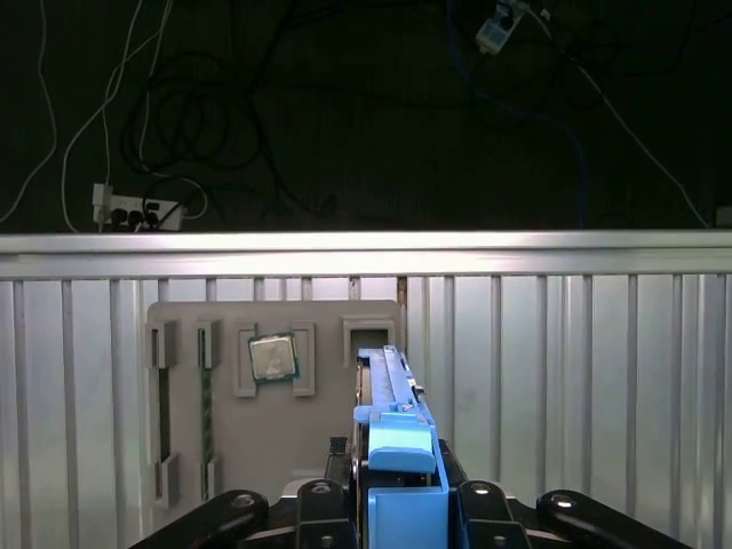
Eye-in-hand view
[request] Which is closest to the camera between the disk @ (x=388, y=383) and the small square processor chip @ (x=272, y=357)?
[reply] The disk.
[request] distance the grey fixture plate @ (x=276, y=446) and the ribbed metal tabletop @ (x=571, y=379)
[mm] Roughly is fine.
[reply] 257 millimetres.
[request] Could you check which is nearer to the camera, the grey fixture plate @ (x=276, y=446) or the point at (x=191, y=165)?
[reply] The grey fixture plate @ (x=276, y=446).
